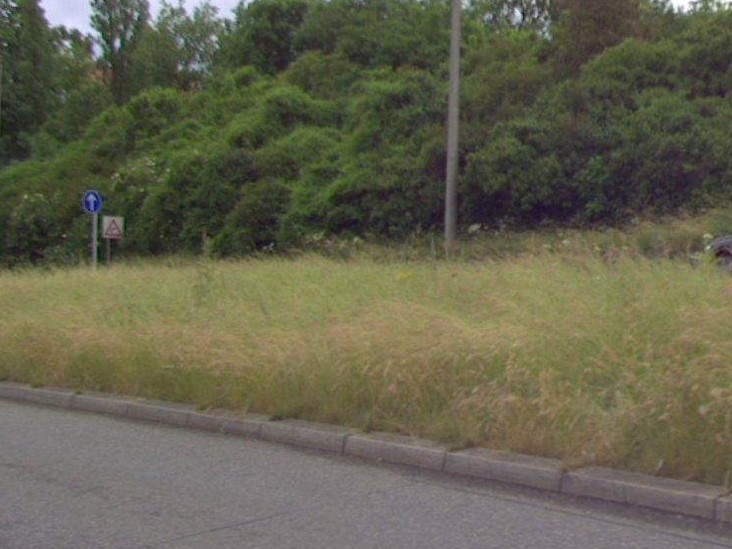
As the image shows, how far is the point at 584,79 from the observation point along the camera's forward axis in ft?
104

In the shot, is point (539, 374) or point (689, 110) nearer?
point (539, 374)

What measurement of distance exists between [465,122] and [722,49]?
458 inches

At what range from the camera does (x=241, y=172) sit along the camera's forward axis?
141 ft

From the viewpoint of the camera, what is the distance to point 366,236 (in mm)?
36742

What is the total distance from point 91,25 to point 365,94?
27.4 meters

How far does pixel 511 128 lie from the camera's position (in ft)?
98.4

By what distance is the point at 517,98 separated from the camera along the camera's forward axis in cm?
3558

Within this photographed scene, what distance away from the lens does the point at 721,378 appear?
22.0 feet

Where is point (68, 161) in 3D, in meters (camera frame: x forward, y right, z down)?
(61.99, -16.57, -6.45)

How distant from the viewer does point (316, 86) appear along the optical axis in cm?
5203

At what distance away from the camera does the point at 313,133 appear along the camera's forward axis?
44442mm

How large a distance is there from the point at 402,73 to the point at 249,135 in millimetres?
7800

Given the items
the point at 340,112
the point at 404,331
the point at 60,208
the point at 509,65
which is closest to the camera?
the point at 404,331

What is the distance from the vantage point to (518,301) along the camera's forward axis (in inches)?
383

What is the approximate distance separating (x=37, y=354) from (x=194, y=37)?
66520 mm

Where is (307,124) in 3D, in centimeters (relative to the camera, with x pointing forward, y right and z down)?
(4585, -244, -658)

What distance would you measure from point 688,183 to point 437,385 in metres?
19.9

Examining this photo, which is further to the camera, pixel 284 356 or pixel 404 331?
pixel 404 331

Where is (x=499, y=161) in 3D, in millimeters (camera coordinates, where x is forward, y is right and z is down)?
(28840, 3901, -3226)

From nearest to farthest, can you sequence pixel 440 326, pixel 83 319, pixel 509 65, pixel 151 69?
1. pixel 440 326
2. pixel 83 319
3. pixel 509 65
4. pixel 151 69

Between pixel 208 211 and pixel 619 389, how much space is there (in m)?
37.8

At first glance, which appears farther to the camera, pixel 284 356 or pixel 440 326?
pixel 284 356
